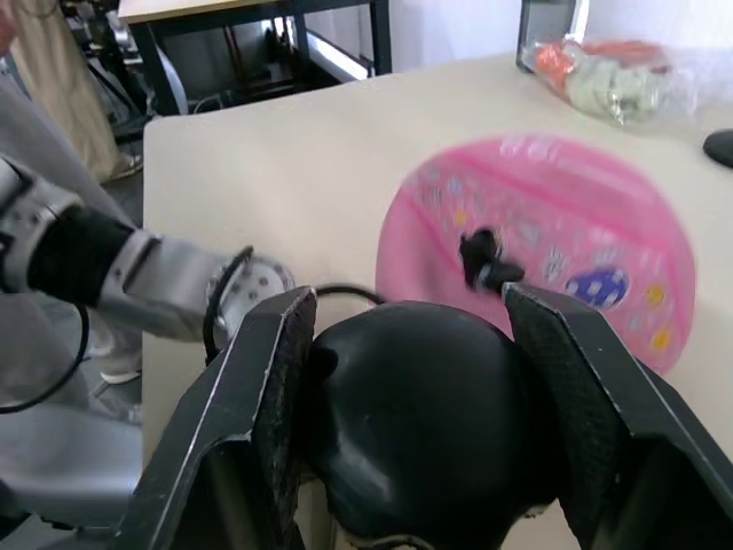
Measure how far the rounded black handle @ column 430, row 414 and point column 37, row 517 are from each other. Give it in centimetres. About 48.4 cm, straight-line.
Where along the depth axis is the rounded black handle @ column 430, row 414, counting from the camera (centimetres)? Around 6.8 cm.
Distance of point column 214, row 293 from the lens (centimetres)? I'd estimate 26.5 cm.
